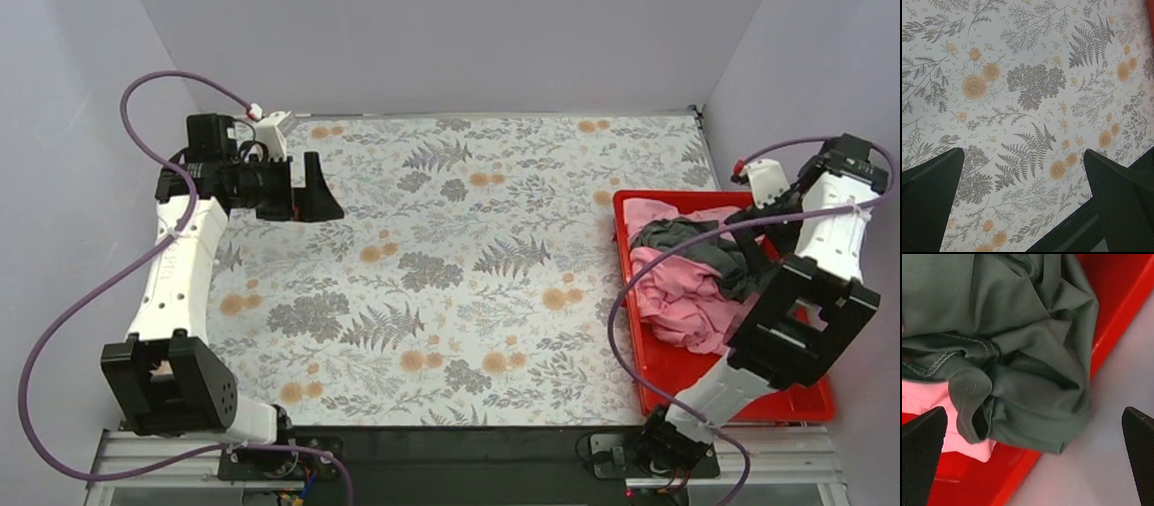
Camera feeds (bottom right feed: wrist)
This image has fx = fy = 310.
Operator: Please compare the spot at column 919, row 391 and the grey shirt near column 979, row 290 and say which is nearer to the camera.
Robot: The grey shirt near column 979, row 290
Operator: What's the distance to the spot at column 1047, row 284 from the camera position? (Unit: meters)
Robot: 0.177 m
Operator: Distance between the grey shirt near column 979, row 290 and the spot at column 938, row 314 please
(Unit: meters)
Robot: 0.024 m
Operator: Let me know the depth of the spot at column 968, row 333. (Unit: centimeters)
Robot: 17.2 cm
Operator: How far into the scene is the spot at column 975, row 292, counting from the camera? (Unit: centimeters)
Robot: 15.9 cm
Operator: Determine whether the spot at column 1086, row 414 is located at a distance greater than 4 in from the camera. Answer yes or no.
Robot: Yes
